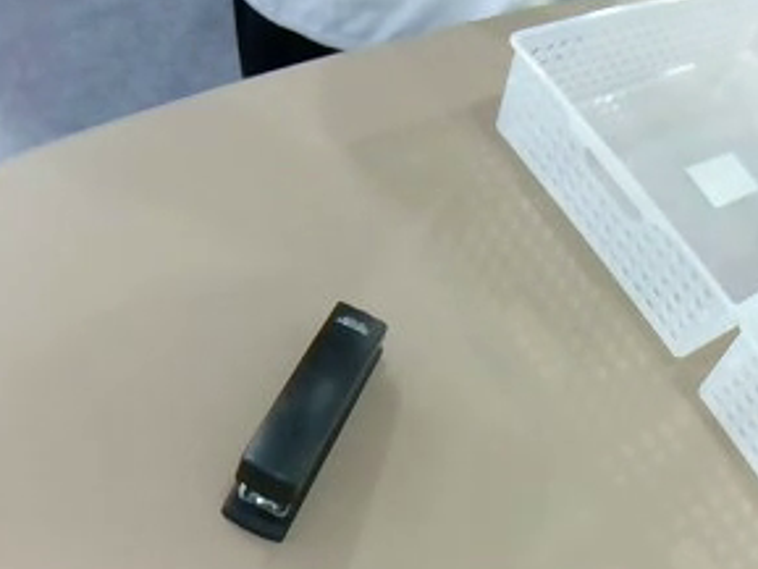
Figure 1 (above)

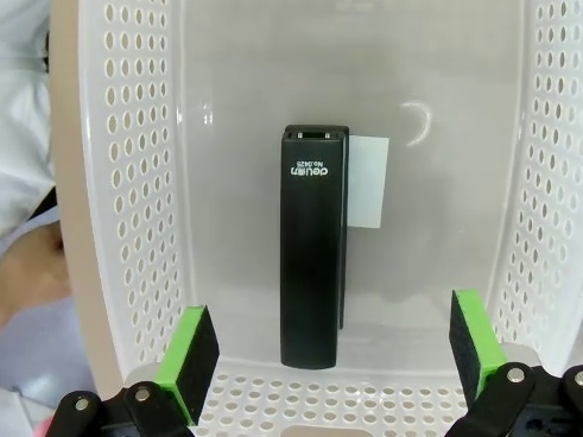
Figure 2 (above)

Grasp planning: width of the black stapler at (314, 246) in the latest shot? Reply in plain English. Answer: Close to 3.0 centimeters.
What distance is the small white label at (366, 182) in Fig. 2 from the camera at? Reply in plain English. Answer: Estimated at 22.7 centimeters.
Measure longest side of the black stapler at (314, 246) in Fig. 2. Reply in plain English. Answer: 11.9 centimeters.
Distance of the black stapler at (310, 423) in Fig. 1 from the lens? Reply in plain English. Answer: Its depth is about 42.0 centimeters.
